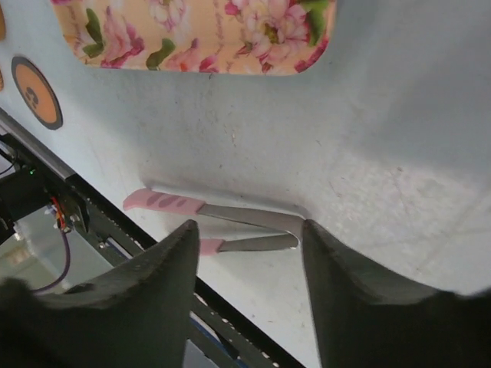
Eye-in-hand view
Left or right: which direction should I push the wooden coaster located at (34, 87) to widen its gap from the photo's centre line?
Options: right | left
left

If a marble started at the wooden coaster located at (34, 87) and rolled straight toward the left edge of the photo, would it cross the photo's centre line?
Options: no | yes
no

